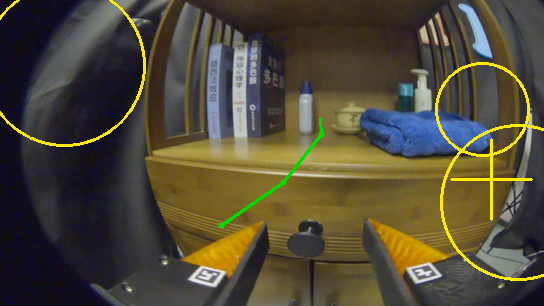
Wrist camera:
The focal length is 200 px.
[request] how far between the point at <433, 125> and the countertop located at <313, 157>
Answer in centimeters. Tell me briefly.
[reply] Looks like 15.8 centimeters.
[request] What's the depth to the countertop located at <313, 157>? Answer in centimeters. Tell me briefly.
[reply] Somewhere near 23.1 centimeters.
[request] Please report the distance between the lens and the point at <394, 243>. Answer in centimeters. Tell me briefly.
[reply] I'd estimate 9.2 centimeters.
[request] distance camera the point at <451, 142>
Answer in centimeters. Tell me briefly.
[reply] Around 16.6 centimeters.
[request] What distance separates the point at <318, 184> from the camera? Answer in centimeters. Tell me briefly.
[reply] The camera is 19.4 centimeters from the point at <318, 184>.
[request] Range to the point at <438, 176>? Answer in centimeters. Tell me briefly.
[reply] Roughly 15.1 centimeters from the viewpoint.
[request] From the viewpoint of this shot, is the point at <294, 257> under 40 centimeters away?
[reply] yes
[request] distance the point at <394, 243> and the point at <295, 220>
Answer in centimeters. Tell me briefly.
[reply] Roughly 13.3 centimeters in a straight line.
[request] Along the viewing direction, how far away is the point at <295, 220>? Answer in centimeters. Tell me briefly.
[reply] The depth is 21.4 centimeters.
